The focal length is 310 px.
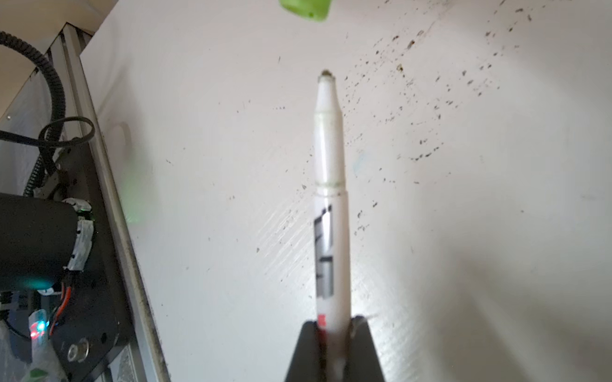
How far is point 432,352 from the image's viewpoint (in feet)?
0.432

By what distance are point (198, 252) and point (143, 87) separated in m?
0.173

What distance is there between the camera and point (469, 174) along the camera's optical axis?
134mm

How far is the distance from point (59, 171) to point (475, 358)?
0.352m

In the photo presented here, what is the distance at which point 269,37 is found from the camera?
0.723 ft

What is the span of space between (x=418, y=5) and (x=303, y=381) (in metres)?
0.174

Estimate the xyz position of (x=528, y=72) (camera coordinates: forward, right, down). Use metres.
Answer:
(0.127, 0.099, -0.050)

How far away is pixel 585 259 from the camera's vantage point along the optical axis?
10.8 cm

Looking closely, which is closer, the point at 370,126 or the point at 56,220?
the point at 370,126

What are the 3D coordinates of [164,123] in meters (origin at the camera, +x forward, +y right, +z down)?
(0.268, -0.117, -0.055)

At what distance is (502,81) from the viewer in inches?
5.19

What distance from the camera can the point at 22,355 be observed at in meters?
0.291

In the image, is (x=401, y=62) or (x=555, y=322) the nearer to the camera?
(x=555, y=322)

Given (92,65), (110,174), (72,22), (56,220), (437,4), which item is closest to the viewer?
(437,4)

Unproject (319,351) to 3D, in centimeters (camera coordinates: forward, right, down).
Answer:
(8.5, 0.4, 3.8)

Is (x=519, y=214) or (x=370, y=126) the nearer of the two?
(x=519, y=214)

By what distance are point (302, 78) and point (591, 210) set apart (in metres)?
0.158

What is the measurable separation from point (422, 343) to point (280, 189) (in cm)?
10.5

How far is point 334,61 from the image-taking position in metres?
0.185

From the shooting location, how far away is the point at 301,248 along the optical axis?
175 millimetres

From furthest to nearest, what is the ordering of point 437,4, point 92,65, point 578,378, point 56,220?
point 92,65, point 56,220, point 437,4, point 578,378

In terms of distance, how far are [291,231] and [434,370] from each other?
0.091 meters

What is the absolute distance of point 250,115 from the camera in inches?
8.48
